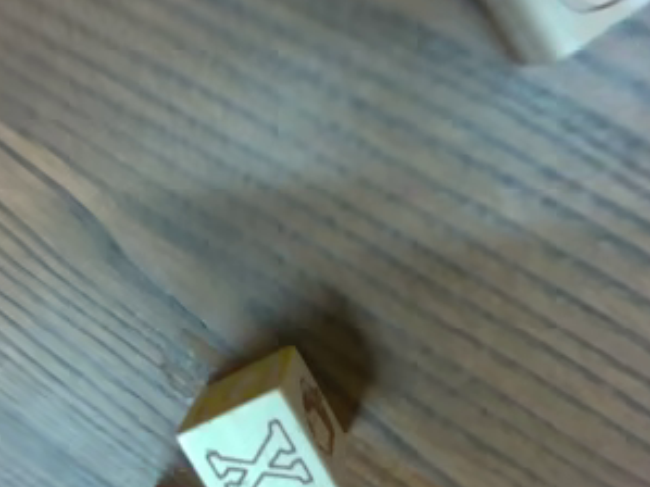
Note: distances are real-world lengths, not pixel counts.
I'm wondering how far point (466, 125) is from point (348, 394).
Roughly 7.5cm in a straight line.
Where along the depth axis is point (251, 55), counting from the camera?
About 17.2cm from the camera.
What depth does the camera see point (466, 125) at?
Depth: 17.2cm.
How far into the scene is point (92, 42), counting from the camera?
17.4cm or so.
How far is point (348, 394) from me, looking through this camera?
Close to 18.9cm.
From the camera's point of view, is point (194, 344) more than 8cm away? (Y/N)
Y.
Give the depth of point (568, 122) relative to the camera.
17.0cm or so.
